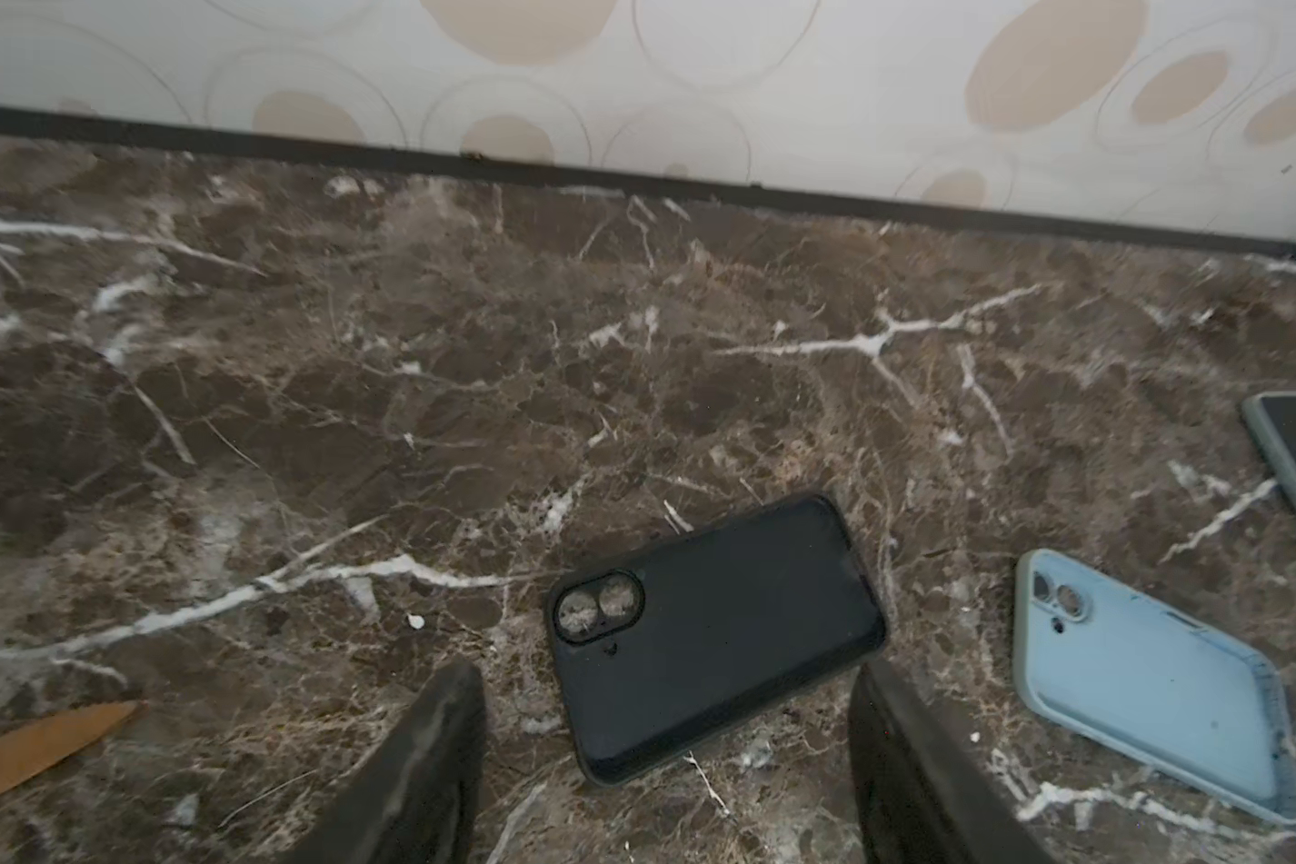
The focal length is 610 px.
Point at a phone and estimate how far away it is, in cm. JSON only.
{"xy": [717, 619], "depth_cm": 26.8}
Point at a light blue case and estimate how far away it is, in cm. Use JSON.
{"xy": [1136, 676], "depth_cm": 30.5}
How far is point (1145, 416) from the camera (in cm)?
39.9
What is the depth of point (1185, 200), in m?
0.520
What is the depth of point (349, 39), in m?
0.318
